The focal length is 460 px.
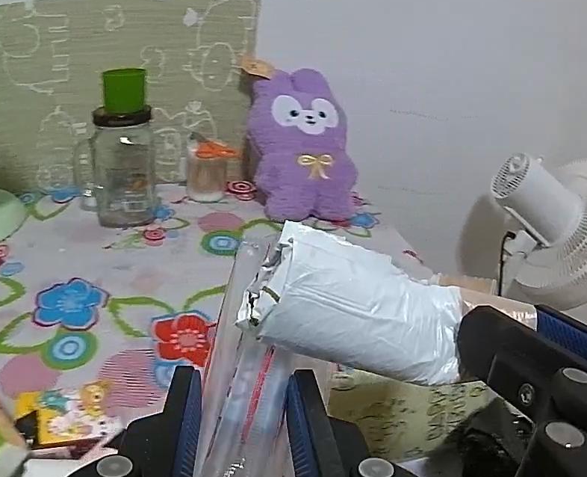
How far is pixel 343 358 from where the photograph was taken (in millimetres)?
112

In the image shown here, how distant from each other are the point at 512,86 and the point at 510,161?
0.158 m

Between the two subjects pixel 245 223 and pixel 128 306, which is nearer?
pixel 128 306

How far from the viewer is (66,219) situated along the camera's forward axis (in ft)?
1.745

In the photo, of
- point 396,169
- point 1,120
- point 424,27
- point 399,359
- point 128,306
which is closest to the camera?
point 399,359

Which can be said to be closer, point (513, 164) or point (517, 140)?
point (513, 164)

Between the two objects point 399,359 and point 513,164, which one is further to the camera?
point 513,164

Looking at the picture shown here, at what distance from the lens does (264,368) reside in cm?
12.4

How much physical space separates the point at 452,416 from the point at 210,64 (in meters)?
0.536

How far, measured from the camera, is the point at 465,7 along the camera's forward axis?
2.146ft

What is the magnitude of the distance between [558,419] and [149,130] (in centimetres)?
50.3

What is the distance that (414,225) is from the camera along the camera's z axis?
32.65 inches

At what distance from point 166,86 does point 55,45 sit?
6.61 inches

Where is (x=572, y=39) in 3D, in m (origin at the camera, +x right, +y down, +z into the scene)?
(0.563, -0.395, 0.729)

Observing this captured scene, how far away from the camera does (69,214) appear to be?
0.546m

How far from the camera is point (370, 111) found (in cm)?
70.1

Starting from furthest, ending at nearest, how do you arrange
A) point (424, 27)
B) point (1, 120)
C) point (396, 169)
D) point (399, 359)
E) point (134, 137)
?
1. point (396, 169)
2. point (424, 27)
3. point (1, 120)
4. point (134, 137)
5. point (399, 359)

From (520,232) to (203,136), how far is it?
536 mm

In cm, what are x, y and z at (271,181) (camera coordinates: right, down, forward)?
(-2.7, -7.1, 57.1)

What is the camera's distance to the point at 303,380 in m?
0.113

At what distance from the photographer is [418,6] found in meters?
0.635

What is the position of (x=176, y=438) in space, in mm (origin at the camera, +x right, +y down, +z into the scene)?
(-23, 40, 84)

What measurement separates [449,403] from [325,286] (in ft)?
0.593
